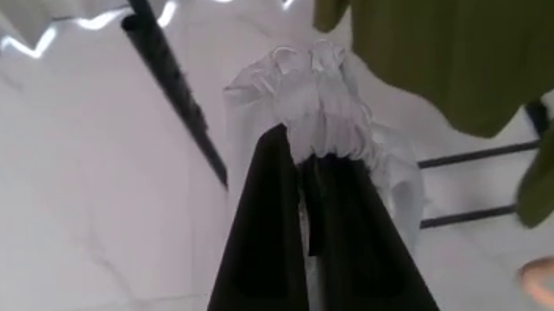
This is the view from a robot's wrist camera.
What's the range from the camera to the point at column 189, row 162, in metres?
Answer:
About 1.321 metres
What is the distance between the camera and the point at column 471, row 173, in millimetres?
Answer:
About 1208 millimetres
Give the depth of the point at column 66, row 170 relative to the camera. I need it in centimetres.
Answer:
About 135.7 centimetres
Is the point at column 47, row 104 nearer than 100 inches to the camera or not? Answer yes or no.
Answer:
Yes
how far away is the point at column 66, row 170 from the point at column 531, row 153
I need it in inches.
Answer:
About 46.2 inches
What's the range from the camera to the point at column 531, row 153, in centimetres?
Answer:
About 121.1 centimetres
